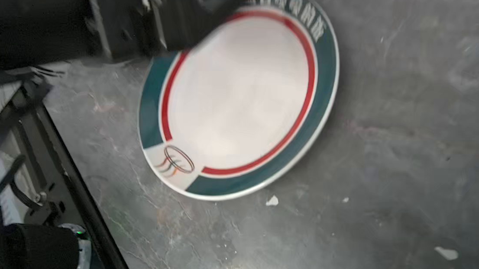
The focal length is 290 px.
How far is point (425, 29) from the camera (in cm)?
22.7
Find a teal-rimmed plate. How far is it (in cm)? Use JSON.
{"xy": [237, 99], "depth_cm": 27.4}
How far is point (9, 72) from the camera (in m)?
0.141
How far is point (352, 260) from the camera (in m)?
0.198
